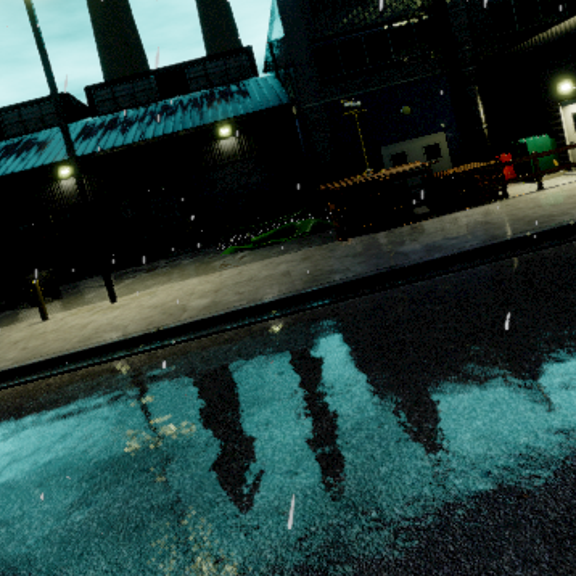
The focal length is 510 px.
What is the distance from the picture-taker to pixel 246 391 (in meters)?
7.36

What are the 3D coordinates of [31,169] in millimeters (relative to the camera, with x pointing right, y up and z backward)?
(-11808, 5495, -22671)

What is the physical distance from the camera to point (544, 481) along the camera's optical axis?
14.2 feet

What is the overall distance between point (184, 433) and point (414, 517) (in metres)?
3.22

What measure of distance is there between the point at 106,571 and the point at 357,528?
82.6 inches

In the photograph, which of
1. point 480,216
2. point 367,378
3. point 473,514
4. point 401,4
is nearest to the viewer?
point 473,514

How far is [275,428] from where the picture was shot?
616cm

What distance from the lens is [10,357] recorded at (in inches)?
457

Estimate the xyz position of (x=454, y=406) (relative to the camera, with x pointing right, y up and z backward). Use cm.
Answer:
(173, -119, -570)

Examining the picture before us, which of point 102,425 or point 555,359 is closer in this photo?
point 555,359

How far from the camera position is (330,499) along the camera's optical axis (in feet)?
15.6

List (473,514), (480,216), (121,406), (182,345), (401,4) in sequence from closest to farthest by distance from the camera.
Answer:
1. (473,514)
2. (121,406)
3. (182,345)
4. (480,216)
5. (401,4)

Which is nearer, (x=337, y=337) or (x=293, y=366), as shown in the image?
(x=293, y=366)

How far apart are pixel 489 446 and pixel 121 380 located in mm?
6298

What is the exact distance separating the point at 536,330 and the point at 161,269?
53.2ft

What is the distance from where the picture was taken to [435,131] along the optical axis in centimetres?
2253

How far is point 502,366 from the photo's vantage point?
6286 millimetres

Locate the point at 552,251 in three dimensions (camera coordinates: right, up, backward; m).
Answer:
(5.14, 0.77, -10.23)

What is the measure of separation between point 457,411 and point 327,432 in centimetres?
137

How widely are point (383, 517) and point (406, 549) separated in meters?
0.38

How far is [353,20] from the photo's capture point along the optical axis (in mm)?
21213

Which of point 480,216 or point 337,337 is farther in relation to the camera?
point 480,216

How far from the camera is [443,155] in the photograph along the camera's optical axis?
901 inches
